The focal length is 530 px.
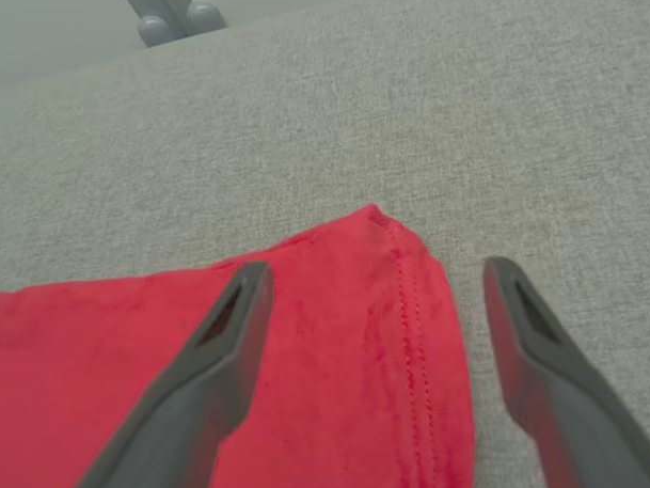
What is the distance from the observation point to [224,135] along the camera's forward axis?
0.843 feet

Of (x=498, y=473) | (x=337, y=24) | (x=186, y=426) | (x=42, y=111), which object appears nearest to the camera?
(x=186, y=426)

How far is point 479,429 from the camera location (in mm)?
151

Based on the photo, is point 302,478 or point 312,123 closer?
point 302,478

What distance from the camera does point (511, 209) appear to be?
0.18 m

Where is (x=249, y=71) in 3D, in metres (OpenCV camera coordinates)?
(-0.041, -0.095, 0.290)

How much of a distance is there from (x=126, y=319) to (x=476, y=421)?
0.437 ft

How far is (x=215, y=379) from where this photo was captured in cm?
8.1

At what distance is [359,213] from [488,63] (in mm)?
100

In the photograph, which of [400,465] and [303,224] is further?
[303,224]

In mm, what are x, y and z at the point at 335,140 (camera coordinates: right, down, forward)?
(5, -45, 230)

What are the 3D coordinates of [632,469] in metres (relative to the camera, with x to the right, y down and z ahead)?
(0.037, 0.027, 0.061)

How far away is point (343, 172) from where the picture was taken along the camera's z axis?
0.715 ft

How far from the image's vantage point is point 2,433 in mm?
197

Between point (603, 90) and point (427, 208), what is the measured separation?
88 millimetres

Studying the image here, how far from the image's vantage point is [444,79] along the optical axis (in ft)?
0.77

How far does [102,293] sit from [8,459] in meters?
0.07

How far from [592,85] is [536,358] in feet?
0.56

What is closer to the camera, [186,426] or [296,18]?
[186,426]

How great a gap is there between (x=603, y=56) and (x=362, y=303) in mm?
150

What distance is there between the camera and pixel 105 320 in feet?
0.69

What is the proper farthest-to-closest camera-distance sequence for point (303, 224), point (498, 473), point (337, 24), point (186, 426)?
point (337, 24), point (303, 224), point (498, 473), point (186, 426)

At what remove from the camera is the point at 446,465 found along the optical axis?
0.471 ft
